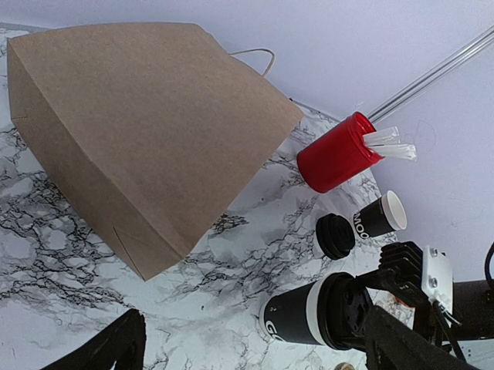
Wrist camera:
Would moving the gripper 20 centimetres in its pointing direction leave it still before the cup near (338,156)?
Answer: yes
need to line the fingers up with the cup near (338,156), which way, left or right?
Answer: right
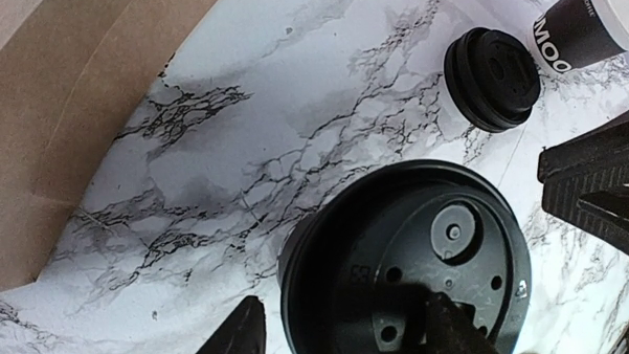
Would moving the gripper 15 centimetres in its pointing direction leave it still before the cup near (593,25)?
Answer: yes
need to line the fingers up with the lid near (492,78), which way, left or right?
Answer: right
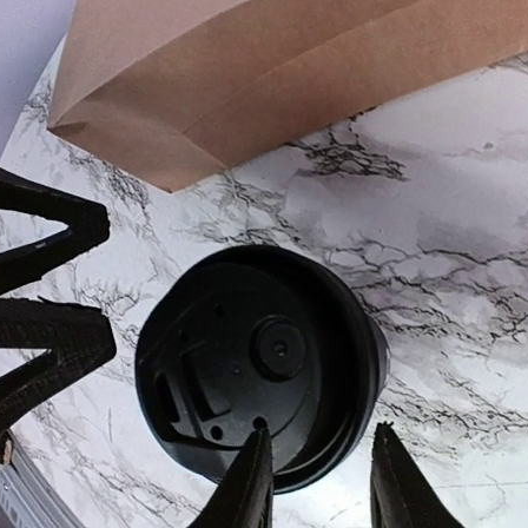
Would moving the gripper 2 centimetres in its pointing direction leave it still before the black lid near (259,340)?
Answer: yes
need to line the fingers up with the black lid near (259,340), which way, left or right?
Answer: left
